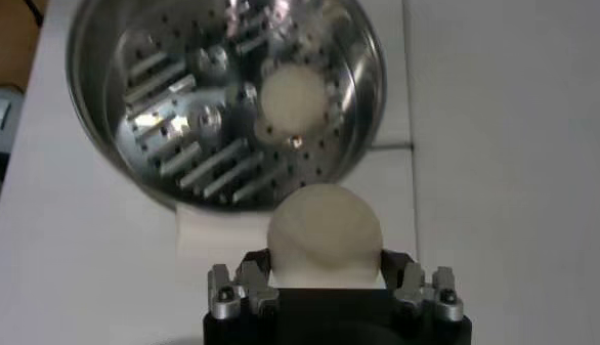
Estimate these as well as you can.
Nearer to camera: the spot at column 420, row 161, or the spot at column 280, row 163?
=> Should be the spot at column 280, row 163.
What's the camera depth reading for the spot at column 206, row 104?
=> Approximately 38.0 centimetres.
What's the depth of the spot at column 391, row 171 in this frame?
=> The camera is 56.8 centimetres from the spot at column 391, row 171.
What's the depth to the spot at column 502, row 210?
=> About 56.6 centimetres.
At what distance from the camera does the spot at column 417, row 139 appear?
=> Approximately 57.6 centimetres.
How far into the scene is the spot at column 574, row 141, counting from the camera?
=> Looks like 63.4 centimetres.
